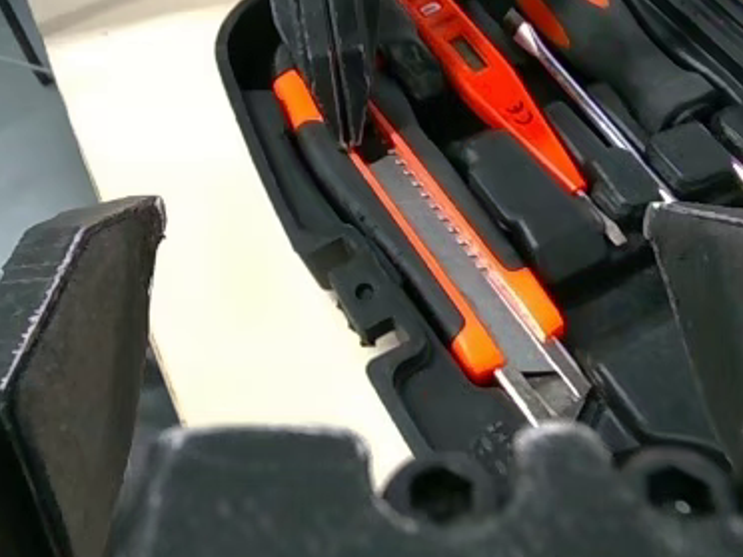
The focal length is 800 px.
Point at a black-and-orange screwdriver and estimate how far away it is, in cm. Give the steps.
Pixel: (480, 74)
Endpoints: (491, 125), (530, 94)
Size in pixels = √((530 - 491)² + (125 - 94)²) = 50 px
Actual size ≈ 1.5 cm
Distance from the camera = focal length × actual size / size in pixels = 800 × 1.5 / 50 = 24.0 cm
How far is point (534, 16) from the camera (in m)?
0.265
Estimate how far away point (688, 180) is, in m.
0.216
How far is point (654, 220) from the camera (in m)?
0.105
